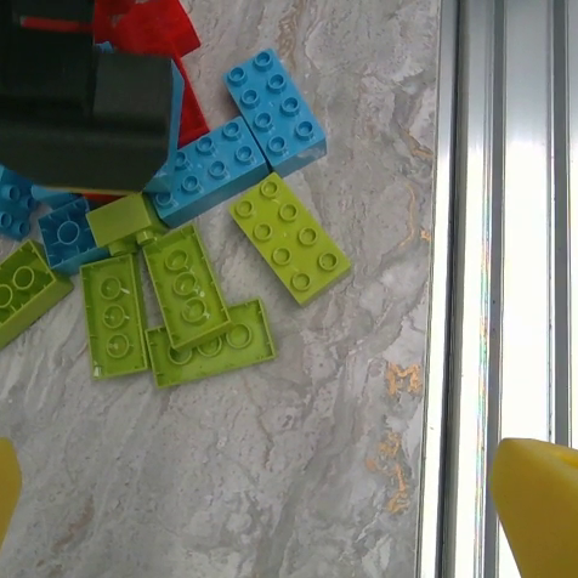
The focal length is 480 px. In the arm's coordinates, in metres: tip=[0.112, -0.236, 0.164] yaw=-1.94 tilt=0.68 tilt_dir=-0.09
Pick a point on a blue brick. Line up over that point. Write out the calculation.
Blue brick: at (279, 117)
Where the gripper would land: (320, 418)
Offset right in the picture ≈ -0.014 m
Offset up in the picture ≈ 0.155 m
Picture right, in the arm's axes = (cos(yaw), sin(yaw)) = (cos(-1.94), sin(-1.94)) = (-0.361, -0.933)
Picture up, in the arm's axes = (-sin(yaw), cos(yaw)) = (0.933, -0.361)
Move = offset right × picture right + offset up × picture up = -0.014 × (-0.361, -0.933) + 0.155 × (0.933, -0.361) = (0.150, -0.043) m
New position = tip + move = (0.112, -0.236) + (0.150, -0.043) = (0.262, -0.279) m
Distance to move = √(0.150² + (-0.043)²) = 0.156 m
Lined up before the move (within 0.02 m)? 0.156 ≥ 0.02, so no
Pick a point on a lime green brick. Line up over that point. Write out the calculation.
Lime green brick: at (247, 346)
Where the gripper would land: (320, 418)
Offset right in the picture ≈ -0.035 m
Offset up in the picture ≈ 0.036 m
Picture right, in the arm's axes = (cos(yaw), sin(yaw)) = (cos(-1.94), sin(-1.94)) = (-0.361, -0.933)
Picture up, in the arm's axes = (-sin(yaw), cos(yaw)) = (0.933, -0.361)
Move = offset right × picture right + offset up × picture up = -0.035 × (-0.361, -0.933) + 0.036 × (0.933, -0.361) = (0.046, 0.020) m
New position = tip + move = (0.112, -0.236) + (0.046, 0.020) = (0.158, -0.216) m
Distance to move = √(0.046² + 0.020²) = 0.050 m
Lined up before the move (within 0.02 m)? 0.050 ≥ 0.02, so no
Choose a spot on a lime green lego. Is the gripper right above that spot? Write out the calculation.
Lime green lego: at (271, 216)
Where the gripper would land: (320, 418)
Offset right in the picture ≈ -0.020 m
Offset up in the picture ≈ 0.101 m
Picture right, in the arm's axes = (cos(yaw), sin(yaw)) = (cos(-1.94), sin(-1.94)) = (-0.361, -0.933)
Picture up, in the arm's axes = (-sin(yaw), cos(yaw)) = (0.933, -0.361)
Move = offset right × picture right + offset up × picture up = -0.020 × (-0.361, -0.933) + 0.101 × (0.933, -0.361) = (0.101, -0.018) m
New position = tip + move = (0.112, -0.236) + (0.101, -0.018) = (0.213, -0.254) m
Distance to move = √(0.101² + (-0.018)²) = 0.103 m
Lined up (within 0.02 m)? 0.103 ≥ 0.02, so no
